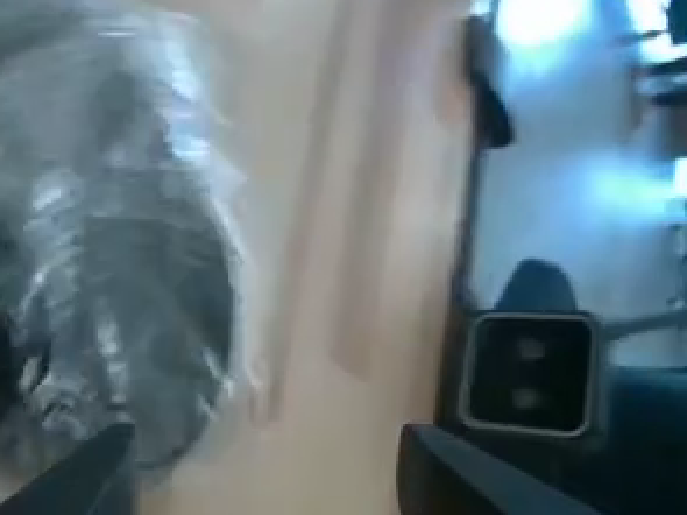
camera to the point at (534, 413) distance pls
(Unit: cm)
27.1 cm.

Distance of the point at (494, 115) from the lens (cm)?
34.9 cm.

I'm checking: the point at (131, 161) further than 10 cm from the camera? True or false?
True.

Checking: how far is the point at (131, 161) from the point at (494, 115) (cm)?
22.8 cm.

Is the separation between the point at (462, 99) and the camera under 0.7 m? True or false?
True.

